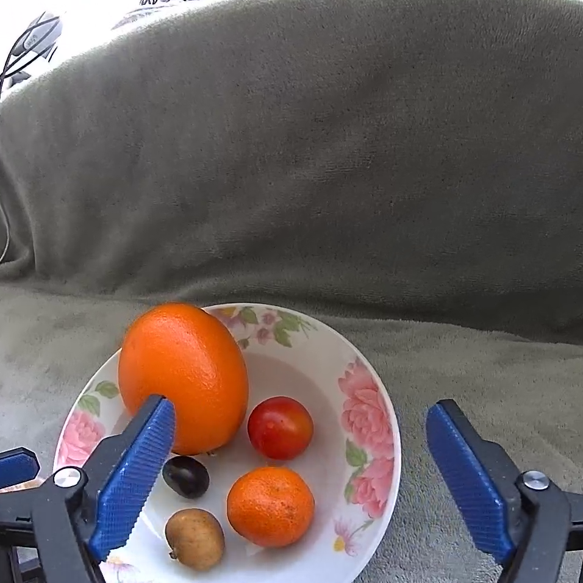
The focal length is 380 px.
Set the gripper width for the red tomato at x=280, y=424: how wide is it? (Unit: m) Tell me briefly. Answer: The width of the red tomato at x=280, y=424 is 0.030 m.
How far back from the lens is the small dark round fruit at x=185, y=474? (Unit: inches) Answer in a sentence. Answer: The estimated depth of the small dark round fruit at x=185, y=474 from the camera is 6.3 in.
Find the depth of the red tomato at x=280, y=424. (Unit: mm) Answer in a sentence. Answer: The red tomato at x=280, y=424 appears at a camera distance of 164 mm.
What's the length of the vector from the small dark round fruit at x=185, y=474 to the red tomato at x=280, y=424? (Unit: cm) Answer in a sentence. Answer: The real-world distance between the small dark round fruit at x=185, y=474 and the red tomato at x=280, y=424 is approximately 5.3 cm.
